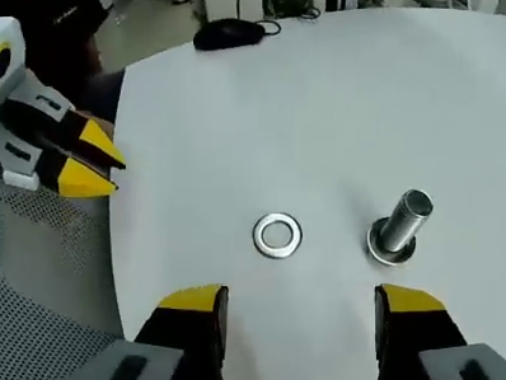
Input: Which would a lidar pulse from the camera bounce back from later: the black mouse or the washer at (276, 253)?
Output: the black mouse
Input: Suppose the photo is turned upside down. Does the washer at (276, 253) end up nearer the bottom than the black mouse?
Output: no
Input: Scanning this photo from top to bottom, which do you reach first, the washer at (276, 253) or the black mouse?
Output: the black mouse
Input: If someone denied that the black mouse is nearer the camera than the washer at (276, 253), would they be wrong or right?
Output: right
